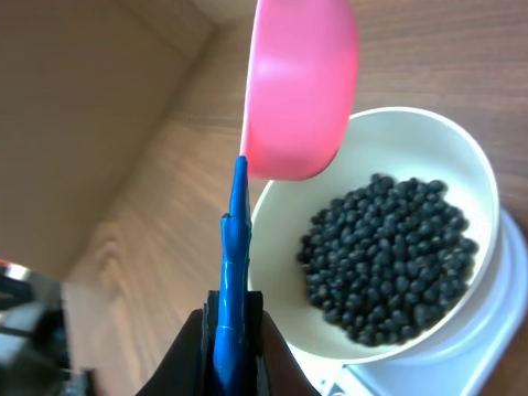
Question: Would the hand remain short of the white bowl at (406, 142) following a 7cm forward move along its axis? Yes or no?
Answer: Yes

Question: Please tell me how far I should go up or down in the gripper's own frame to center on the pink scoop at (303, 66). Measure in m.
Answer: For the arm to point straight at the pink scoop at (303, 66), its up/down shift in the end effector's frame is 0.061m up.

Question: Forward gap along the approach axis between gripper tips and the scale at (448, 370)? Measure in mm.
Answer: It's 82mm.

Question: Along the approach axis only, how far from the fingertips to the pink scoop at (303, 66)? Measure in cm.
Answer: About 5.1cm along the axis.

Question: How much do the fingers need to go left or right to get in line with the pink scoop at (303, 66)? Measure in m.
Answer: Roughly 0.023m to the right for the pink scoop at (303, 66).

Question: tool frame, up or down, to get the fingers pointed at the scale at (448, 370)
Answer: In gripper coordinates, the vertical direction toward the scale at (448, 370) is down.

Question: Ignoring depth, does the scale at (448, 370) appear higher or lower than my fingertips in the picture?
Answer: In the picture, the scale at (448, 370) appears lower than the fingertips.

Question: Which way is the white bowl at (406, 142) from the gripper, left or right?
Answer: I'd say right.

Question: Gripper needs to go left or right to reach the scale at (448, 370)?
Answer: Looks like right.

